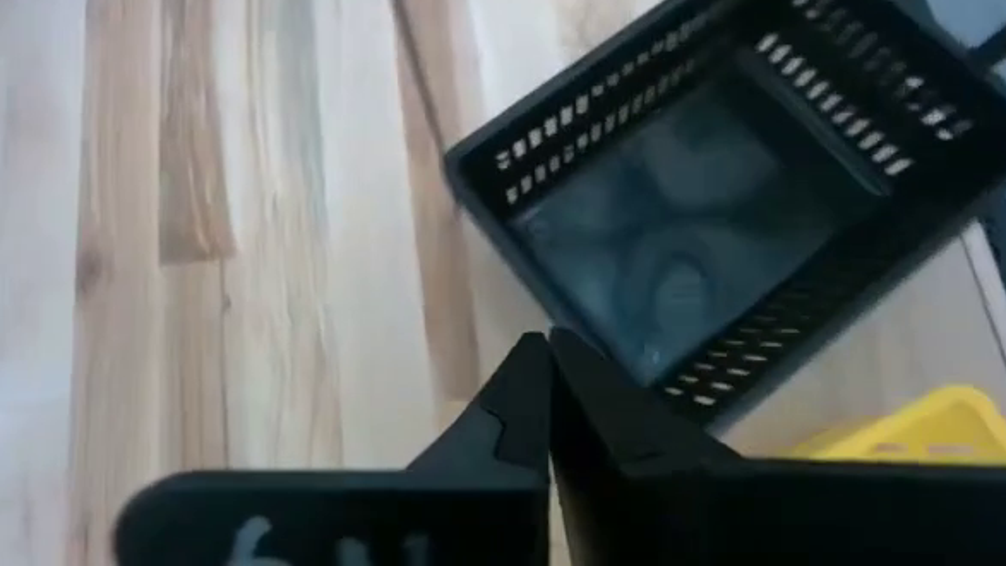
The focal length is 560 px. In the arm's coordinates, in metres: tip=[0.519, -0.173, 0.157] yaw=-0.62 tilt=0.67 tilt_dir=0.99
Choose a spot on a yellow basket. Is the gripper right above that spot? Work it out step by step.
Yellow basket: pixel (934, 419)
Where the gripper would land: (522, 403)
Offset right in the picture ≈ 0.130 m
Offset up in the picture ≈ -0.010 m
Picture right, in the arm's axes = (cos(yaw), sin(yaw)) = (cos(-0.62), sin(-0.62)) = (0.814, -0.581)
Picture up, in the arm's axes = (-sin(yaw), cos(yaw)) = (0.581, 0.814)
Move = offset right × picture right + offset up × picture up = 0.130 × (0.814, -0.581) + (-0.010) × (0.581, 0.814) = (0.100, -0.084) m
Goal = tip + move = (0.519, -0.173) + (0.100, -0.084) = (0.619, -0.257) m
Length of the move = √(0.100² + (-0.084)²) = 0.131 m
Lined up (within 0.02 m)? 0.131 ≥ 0.02, so no
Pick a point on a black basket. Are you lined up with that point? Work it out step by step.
Black basket: pixel (717, 186)
Where the gripper would land: (522, 403)
Offset right in the picture ≈ 0.093 m
Offset up in the picture ≈ 0.098 m
Picture right, in the arm's axes = (cos(yaw), sin(yaw)) = (cos(-0.62), sin(-0.62)) = (0.814, -0.581)
Picture up, in the arm's axes = (-sin(yaw), cos(yaw)) = (0.581, 0.814)
Move = offset right × picture right + offset up × picture up = 0.093 × (0.814, -0.581) + 0.098 × (0.581, 0.814) = (0.133, 0.026) m
Goal = tip + move = (0.519, -0.173) + (0.133, 0.026) = (0.652, -0.147) m
Length of the move = √(0.133² + 0.026²) = 0.136 m
Lined up (within 0.02 m)? 0.136 ≥ 0.02, so no
